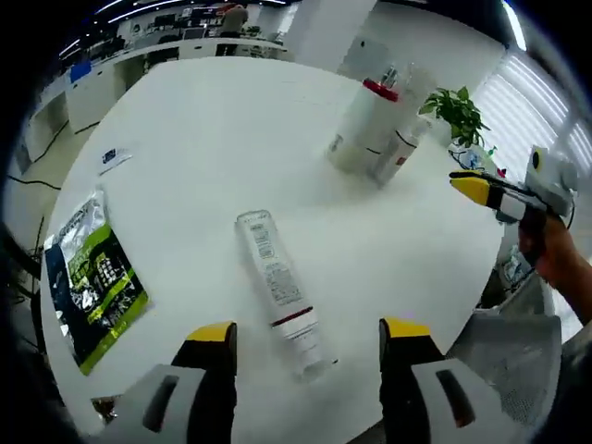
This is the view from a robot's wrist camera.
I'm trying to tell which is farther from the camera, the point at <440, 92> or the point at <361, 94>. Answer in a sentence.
In this photo, of the point at <440, 92> and the point at <361, 94>, the more distant one is the point at <440, 92>.
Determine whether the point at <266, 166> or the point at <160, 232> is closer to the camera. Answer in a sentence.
Comparing the point at <266, 166> with the point at <160, 232>, the nearer to the camera is the point at <160, 232>.
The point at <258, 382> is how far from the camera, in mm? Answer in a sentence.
From where the picture was taken, the point at <258, 382> is about 99 mm away.
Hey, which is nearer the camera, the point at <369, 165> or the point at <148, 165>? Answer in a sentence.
Looking at the point at <369, 165> and the point at <148, 165>, the camera sits closer to the point at <148, 165>.
